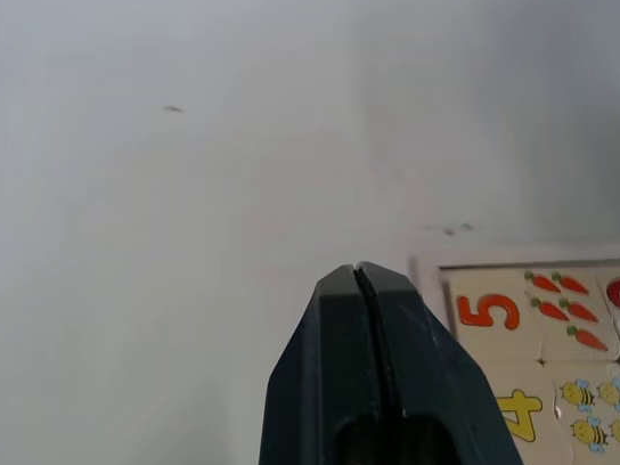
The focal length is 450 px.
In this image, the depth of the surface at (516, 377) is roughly 152 mm.
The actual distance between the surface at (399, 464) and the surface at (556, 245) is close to 151 mm.
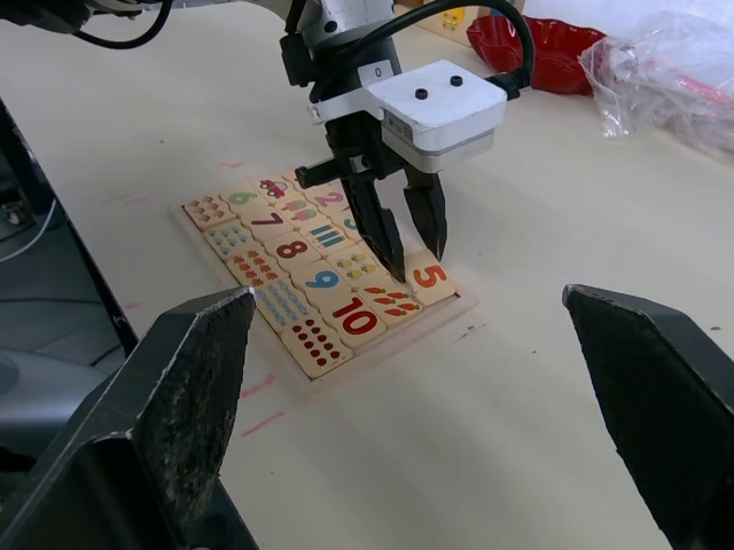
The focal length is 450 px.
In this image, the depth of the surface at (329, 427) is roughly 222 mm.
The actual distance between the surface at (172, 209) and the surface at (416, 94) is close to 230 mm.
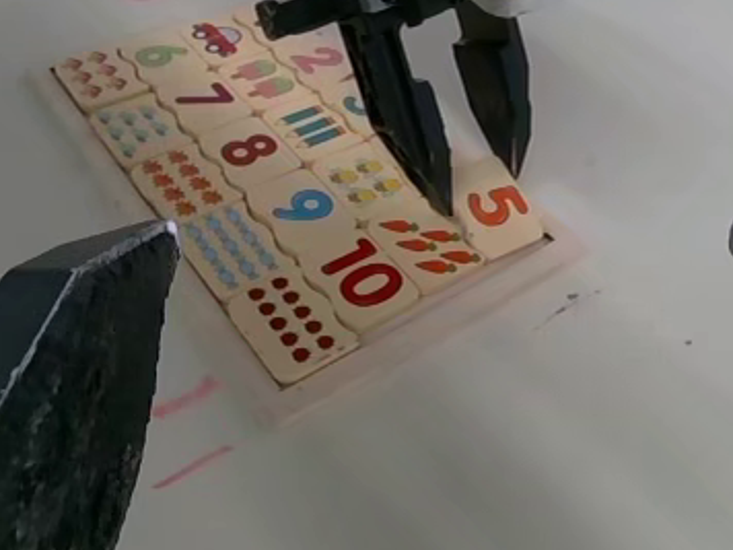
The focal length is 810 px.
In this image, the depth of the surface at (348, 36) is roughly 264 mm.
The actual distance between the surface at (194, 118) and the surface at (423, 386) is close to 147 mm.
